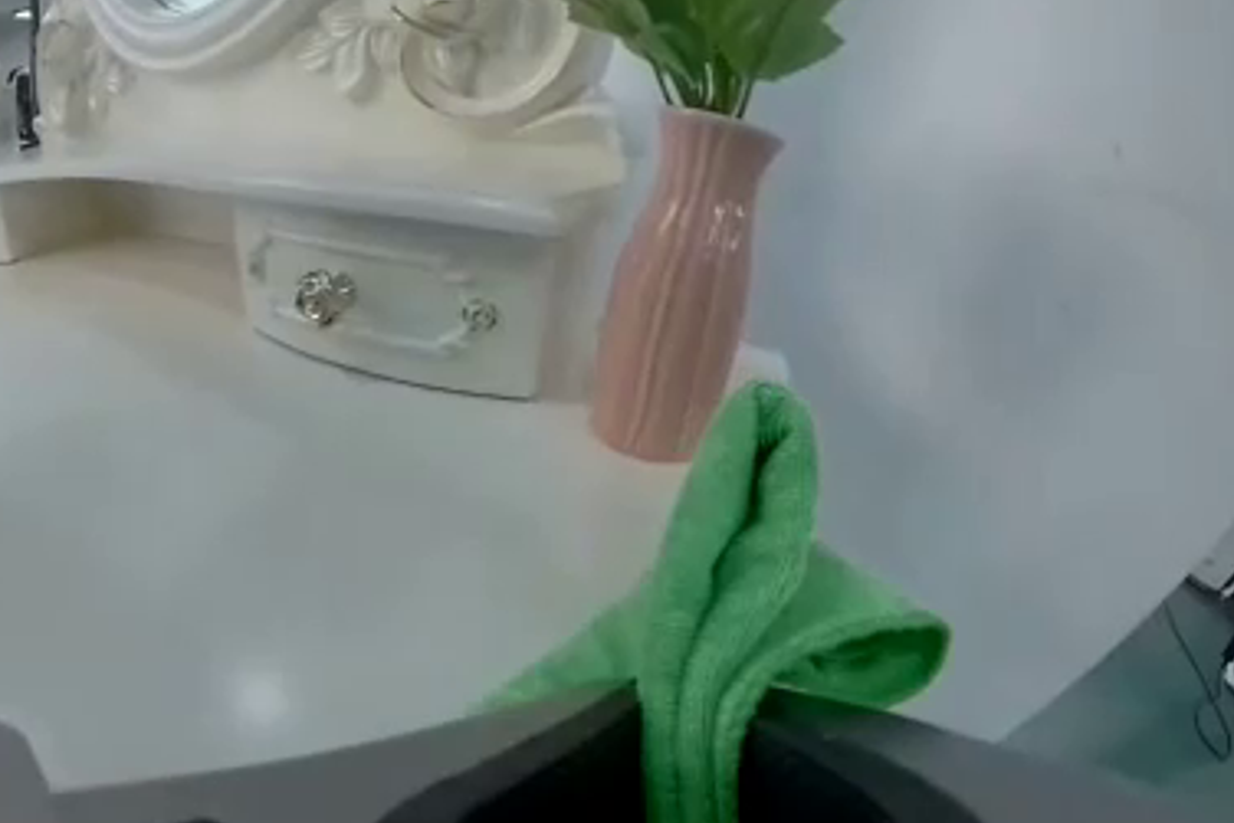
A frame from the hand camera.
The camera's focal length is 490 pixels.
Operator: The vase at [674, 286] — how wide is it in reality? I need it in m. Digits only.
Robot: 0.048
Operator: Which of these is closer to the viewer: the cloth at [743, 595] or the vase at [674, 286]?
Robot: cloth
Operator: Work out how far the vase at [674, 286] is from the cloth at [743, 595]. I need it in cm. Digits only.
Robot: 11.1
